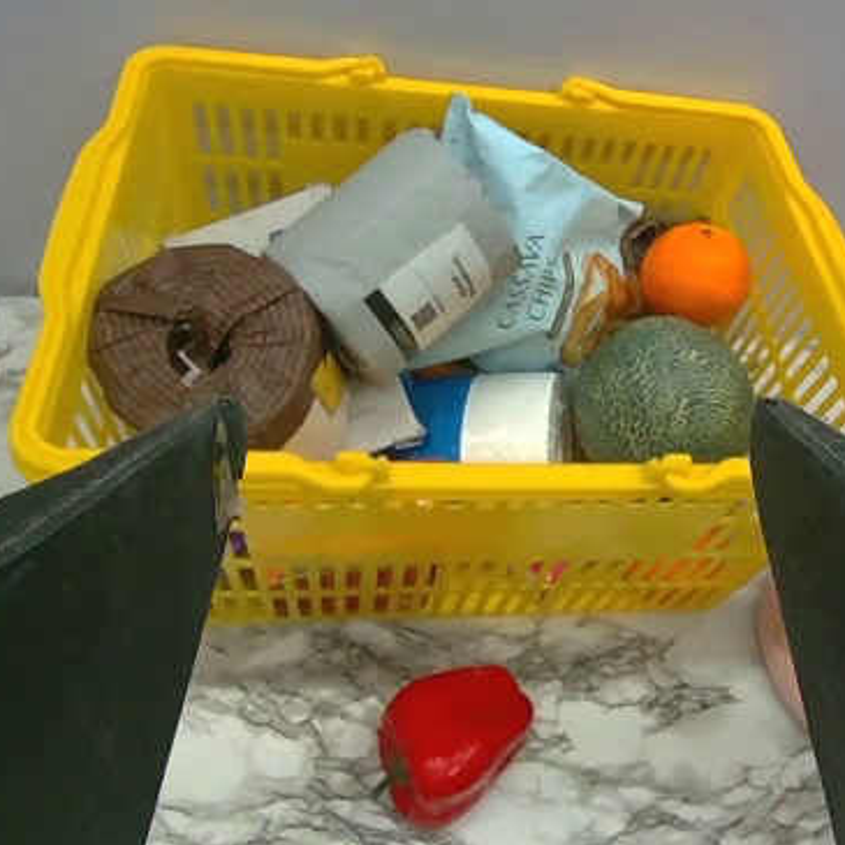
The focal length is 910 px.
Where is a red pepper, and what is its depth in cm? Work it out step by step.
Location: (450, 732)
Edges: (394, 800), (503, 668)
Span in pixels = sqrt((503 - 394)^2 + (800 - 668)^2) = 171 px
True span: about 9.4 cm
Distance from the camera = focal length * true span / span in pixels = 910 * 9.4 / 171 = 50.0 cm
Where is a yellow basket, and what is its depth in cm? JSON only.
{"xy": [214, 133], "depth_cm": 61.7}
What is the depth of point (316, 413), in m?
0.478
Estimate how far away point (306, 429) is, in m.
0.470
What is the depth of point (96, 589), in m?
0.101
